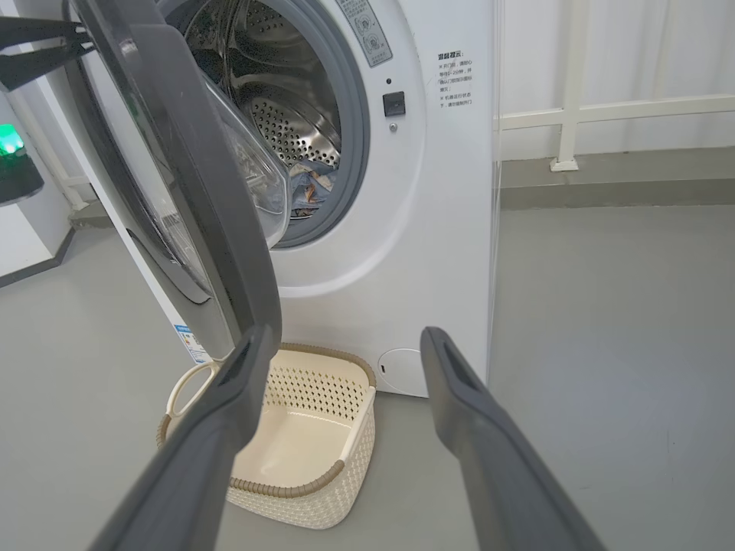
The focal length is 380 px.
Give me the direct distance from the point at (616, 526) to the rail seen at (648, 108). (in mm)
Estimated: 956 mm.
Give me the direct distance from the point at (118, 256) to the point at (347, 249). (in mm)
Estimated: 1291 mm.
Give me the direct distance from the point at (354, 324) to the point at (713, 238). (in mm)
Estimated: 849 mm.
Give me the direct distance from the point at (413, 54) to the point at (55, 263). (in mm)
Estimated: 1698 mm.
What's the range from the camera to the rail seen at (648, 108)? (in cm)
The rail seen at (648, 108) sits about 95.0 cm away.
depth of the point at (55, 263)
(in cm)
140.4 cm or so.
